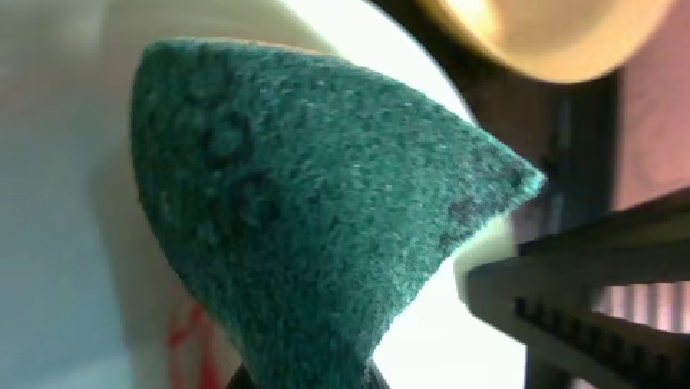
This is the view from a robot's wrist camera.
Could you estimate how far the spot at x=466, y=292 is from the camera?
Around 0.146 m.
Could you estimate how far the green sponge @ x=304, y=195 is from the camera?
Around 0.072 m.
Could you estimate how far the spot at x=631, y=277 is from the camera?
Around 0.114 m.
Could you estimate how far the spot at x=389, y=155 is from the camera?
Around 0.075 m.
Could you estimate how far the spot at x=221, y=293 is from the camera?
Around 0.075 m.
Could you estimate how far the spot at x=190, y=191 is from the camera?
Around 0.075 m.
